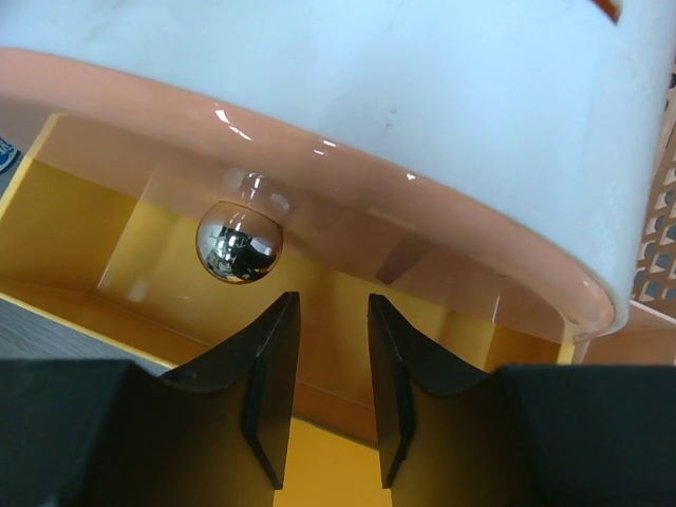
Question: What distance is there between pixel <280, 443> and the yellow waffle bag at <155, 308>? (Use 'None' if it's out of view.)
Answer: None

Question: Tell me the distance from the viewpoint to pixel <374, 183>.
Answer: Approximately 7.2cm.

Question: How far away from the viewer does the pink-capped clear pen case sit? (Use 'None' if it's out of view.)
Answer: None

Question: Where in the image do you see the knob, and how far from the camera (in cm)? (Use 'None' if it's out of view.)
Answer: <238, 243>, 10.4cm

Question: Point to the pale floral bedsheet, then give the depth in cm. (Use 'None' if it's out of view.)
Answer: None

